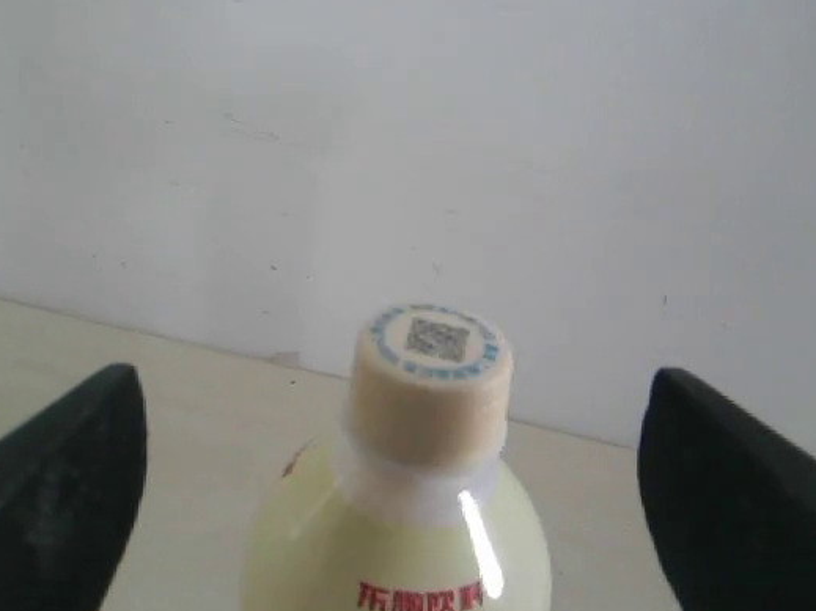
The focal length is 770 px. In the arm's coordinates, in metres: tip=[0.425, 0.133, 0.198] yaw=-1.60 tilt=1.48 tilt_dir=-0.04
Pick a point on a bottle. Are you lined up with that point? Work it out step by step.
Bottle: at (408, 545)
Where the gripper would land, going straight down: (380, 576)
Error right in the image ≈ 0.005 m
Error up in the image ≈ 0.004 m
Image right, in the arm's axes = (cos(yaw), sin(yaw)) = (cos(-1.60), sin(-1.60)) = (-0.029, -1.000)
Image up, in the arm's axes = (-sin(yaw), cos(yaw)) = (1.000, -0.029)
Move = error right · image right + error up · image up = 0.005 · (-0.029, -1.000) + 0.004 · (1.000, -0.029) = (0.004, -0.005) m
Goal = tip + move = (0.425, 0.133) + (0.004, -0.005) = (0.429, 0.128) m
Distance to move = √(0.004² + (-0.005)²) = 0.006 m
Lined up (within 0.02 m)? 0.006 < 0.02, so yes
